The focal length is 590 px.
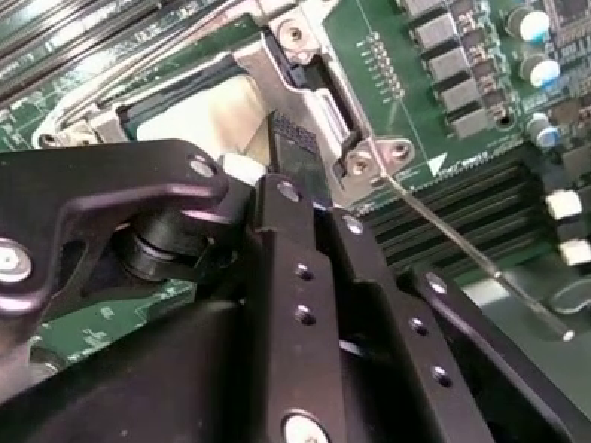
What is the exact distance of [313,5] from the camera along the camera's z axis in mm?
157

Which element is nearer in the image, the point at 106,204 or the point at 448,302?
the point at 106,204

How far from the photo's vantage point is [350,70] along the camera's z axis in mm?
171

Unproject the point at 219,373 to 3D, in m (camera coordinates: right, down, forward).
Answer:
(-0.010, 0.020, 0.076)

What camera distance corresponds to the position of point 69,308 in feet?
0.32

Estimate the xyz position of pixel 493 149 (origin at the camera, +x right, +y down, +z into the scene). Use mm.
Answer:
(61, -23, 191)

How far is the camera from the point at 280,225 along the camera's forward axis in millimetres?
109

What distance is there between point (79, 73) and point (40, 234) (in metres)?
0.10

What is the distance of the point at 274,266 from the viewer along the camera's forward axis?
0.09 m

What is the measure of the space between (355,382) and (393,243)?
0.12 m

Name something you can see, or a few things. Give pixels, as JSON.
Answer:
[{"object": "thin silvery wire locking lever", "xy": [469, 251]}]

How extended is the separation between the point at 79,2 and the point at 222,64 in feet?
0.14

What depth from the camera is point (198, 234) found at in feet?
0.36

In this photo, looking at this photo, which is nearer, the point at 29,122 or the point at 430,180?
the point at 29,122

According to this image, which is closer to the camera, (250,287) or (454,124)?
(250,287)

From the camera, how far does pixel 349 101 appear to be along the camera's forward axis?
0.17 m

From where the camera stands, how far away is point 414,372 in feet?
0.28

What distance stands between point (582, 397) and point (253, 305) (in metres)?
0.14
